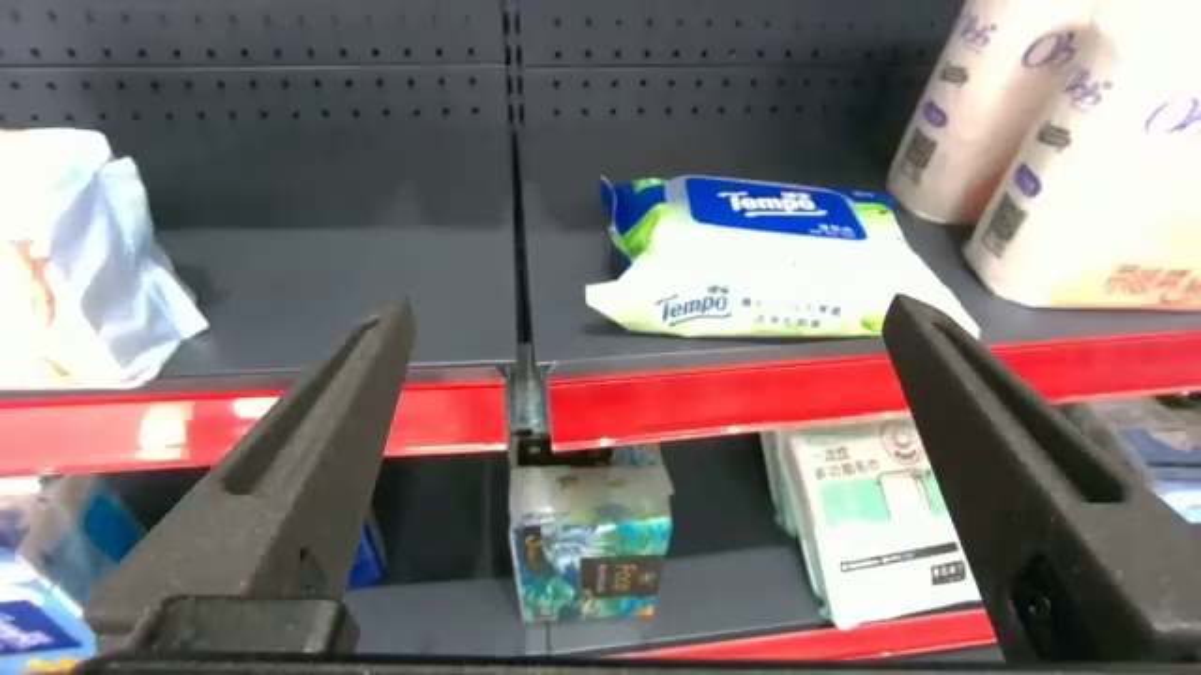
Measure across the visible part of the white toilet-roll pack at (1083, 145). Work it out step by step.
Real span ≈ 14.5 cm
Edges: (1083, 49), (1083, 306)
Apparent span = 306 - 49 = 257 px
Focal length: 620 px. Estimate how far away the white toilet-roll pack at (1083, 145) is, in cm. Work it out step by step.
Depth = focal length × real span / apparent span = 620 × 14.5 / 257 = 35.0 cm
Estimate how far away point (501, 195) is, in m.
0.457
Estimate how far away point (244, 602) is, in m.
0.063
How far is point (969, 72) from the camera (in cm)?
39.0
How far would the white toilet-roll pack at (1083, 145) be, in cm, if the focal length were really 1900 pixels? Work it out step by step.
Depth = focal length × real span / apparent span = 1900 × 14.5 / 257 = 107.2 cm
